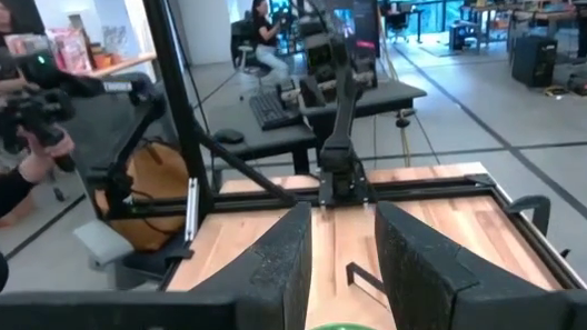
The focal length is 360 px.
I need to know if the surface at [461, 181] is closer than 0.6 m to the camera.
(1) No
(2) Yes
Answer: 1
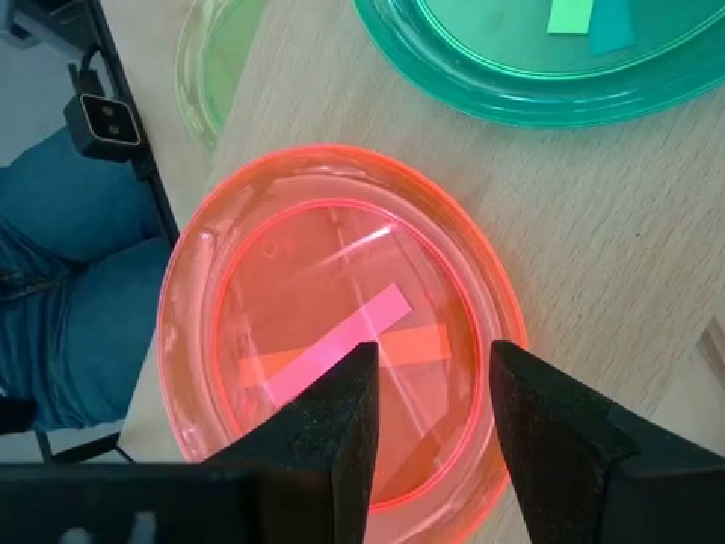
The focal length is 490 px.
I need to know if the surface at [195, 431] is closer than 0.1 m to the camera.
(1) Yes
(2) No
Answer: 2
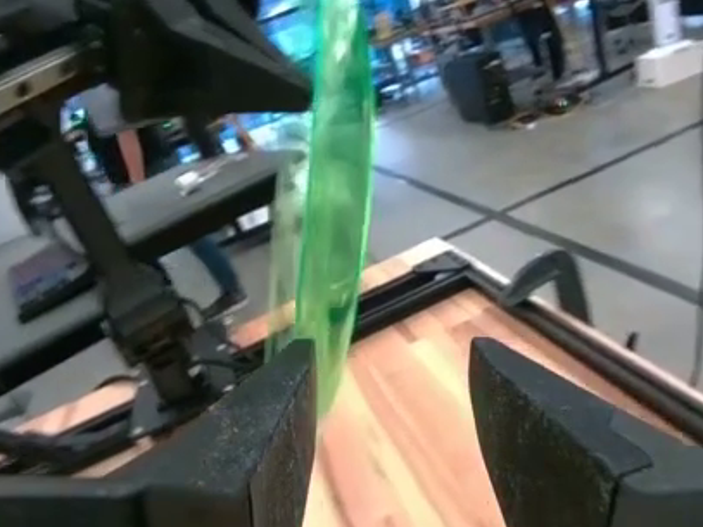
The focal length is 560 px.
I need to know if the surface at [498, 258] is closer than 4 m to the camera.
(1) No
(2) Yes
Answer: 2
